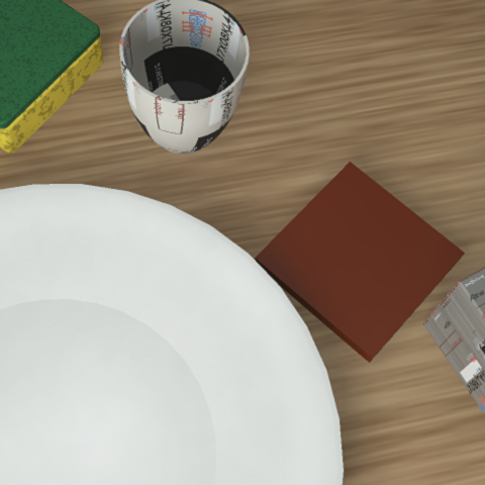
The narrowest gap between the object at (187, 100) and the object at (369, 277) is 0.05 metres.
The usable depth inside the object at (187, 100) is 0.06 metres.
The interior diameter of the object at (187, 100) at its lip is 0.05 metres.
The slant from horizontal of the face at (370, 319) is 0 degrees.
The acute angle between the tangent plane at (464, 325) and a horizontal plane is 90 degrees.
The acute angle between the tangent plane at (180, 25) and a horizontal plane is 86 degrees.
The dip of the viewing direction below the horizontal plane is 66 degrees.
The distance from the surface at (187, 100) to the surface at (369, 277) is 0.13 metres.
